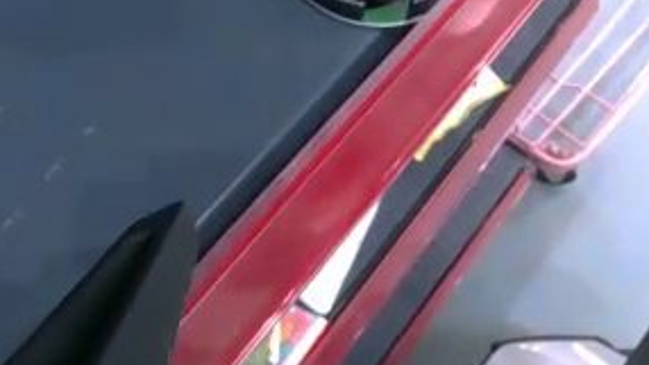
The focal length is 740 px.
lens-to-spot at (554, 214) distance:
129.5 centimetres
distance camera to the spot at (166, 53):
25.8 centimetres
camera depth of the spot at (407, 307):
106.6 centimetres
